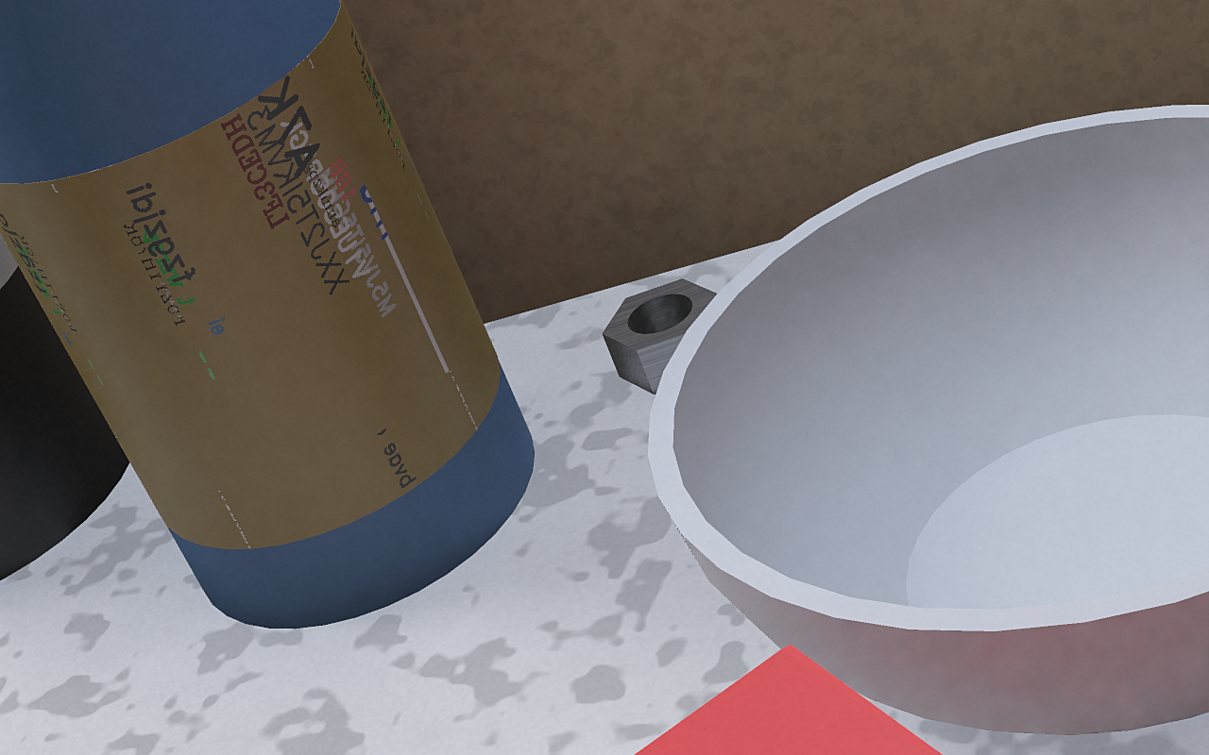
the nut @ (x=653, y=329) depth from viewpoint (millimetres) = 322
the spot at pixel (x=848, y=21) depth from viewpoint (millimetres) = 318
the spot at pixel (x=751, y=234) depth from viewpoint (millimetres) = 338
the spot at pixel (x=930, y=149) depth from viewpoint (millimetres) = 329
